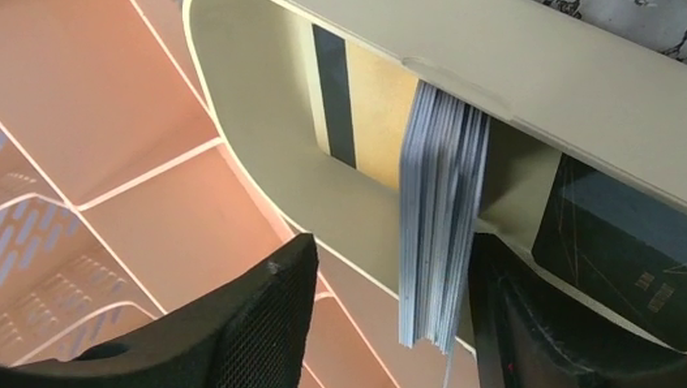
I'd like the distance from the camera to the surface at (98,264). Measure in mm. 424 millimeters
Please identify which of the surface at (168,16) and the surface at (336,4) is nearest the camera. The surface at (336,4)
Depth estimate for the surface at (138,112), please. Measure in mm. 248 millimeters
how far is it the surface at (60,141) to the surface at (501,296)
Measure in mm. 194 millimeters
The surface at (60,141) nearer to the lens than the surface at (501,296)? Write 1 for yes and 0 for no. 0
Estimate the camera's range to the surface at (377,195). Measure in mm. 208 millimeters
